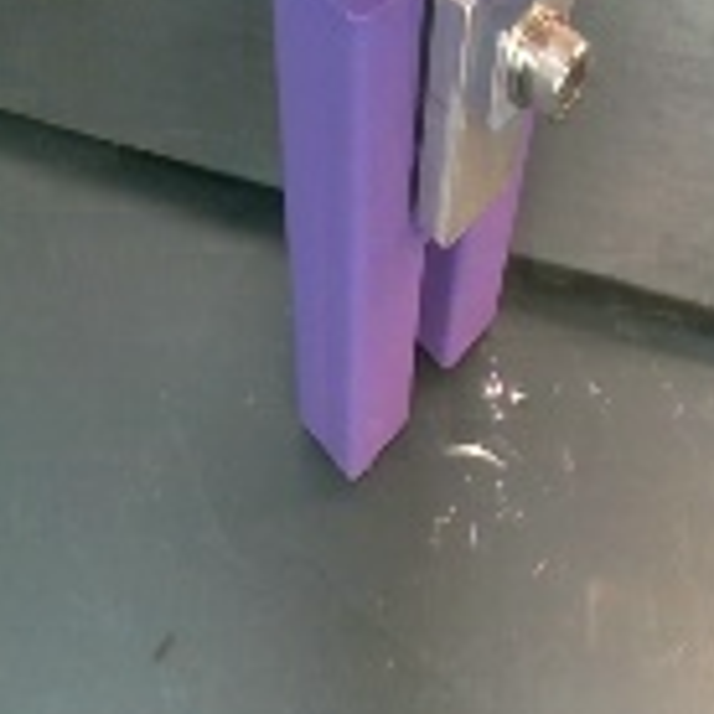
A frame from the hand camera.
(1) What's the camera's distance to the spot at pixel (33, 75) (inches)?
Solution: 8.9 inches
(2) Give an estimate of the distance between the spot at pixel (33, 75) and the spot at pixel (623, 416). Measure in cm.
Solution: 17.5 centimeters
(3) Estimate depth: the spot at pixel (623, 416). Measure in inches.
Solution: 8.0 inches
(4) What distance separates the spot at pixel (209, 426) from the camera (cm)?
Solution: 19.9 centimeters
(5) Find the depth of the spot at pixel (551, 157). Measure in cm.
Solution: 20.6 centimeters
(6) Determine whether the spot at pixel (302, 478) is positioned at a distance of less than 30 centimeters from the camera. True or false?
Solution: True
